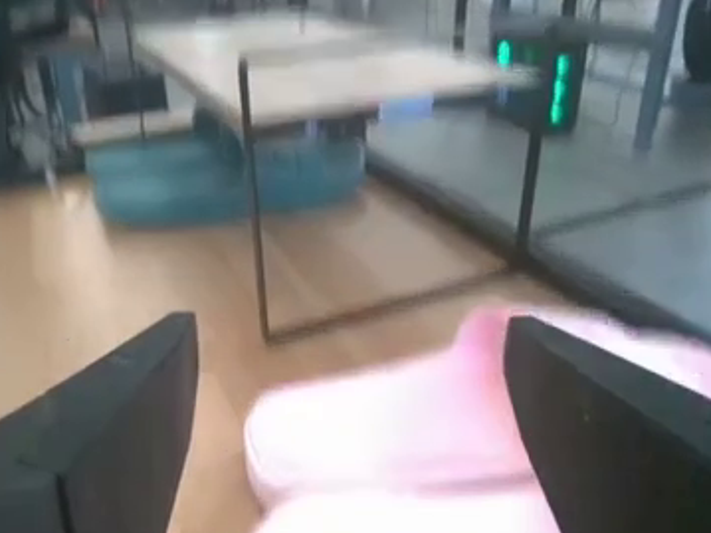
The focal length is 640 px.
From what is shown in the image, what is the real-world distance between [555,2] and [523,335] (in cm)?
388.9

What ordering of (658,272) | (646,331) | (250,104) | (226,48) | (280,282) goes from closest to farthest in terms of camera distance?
(250,104), (646,331), (280,282), (226,48), (658,272)

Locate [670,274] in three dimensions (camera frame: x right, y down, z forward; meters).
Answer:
(1.041, 0.026, 2.258)

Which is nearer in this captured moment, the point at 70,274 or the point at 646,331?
the point at 646,331

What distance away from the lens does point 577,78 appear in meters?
3.44

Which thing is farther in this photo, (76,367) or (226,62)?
(226,62)

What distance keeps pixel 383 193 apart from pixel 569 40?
10.272 ft

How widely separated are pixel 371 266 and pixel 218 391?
176 mm

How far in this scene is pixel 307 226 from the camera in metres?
0.58

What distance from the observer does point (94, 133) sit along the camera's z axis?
76.8 centimetres

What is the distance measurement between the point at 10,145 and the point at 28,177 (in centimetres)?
4.0

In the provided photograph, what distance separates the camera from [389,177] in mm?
655

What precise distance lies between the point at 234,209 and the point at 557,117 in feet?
10.73

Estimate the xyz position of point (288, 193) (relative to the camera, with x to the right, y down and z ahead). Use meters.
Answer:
(-0.067, -0.072, 0.635)

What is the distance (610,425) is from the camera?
0.08 metres

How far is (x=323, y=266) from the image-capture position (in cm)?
51.3

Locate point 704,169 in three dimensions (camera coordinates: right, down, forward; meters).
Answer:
(1.559, -0.438, 3.051)

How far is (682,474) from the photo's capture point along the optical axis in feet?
0.23

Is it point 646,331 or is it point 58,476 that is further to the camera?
point 646,331

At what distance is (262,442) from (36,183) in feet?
1.68

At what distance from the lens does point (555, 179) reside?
9.721 ft

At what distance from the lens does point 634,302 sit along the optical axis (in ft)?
1.48

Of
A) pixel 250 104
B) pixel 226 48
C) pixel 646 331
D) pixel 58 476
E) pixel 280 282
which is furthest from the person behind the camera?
pixel 226 48
